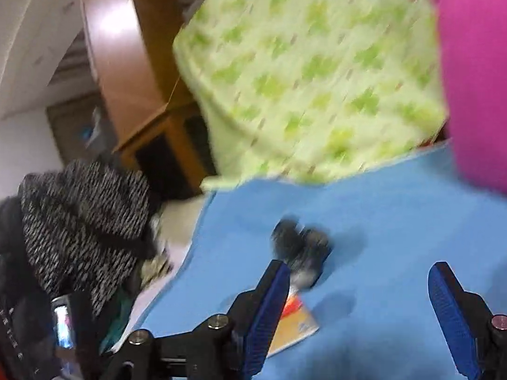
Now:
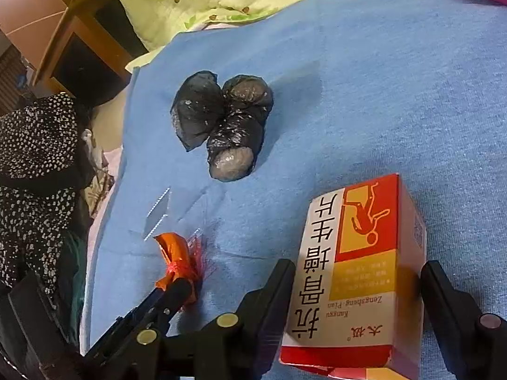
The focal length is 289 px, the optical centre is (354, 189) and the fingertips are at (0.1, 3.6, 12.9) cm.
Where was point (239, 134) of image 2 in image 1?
[310, 262]
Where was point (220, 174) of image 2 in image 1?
[294, 283]
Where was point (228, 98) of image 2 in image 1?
[305, 239]
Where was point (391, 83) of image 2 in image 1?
[408, 243]
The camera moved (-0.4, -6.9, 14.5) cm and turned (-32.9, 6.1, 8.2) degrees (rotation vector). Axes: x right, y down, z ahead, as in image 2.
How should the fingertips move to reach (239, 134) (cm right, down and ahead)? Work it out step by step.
In image 1: (310, 262)
Lens distortion: too large to triangulate
Depth by eye ≈ 24.9 cm
Right of the camera ≈ -10.7 cm
Down from the camera ≈ -5.1 cm
Offset = (right, down, depth) − fingertips = (-10.7, -5.1, 24.9) − (0.1, 3.6, 12.9) = (-10.8, -8.7, 12.0) cm
Between the fingers? no
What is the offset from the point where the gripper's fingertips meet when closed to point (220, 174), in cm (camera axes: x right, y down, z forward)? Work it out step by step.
In image 1: (294, 283)
Lens distortion: too large to triangulate
Depth by eye ≈ 25.7 cm
Right of the camera ≈ -13.0 cm
Down from the camera ≈ -1.4 cm
Offset = (right, down, depth) − fingertips = (-13.0, -1.4, 25.7) − (0.1, 3.6, 12.9) = (-13.1, -5.0, 12.8) cm
Between the fingers? no
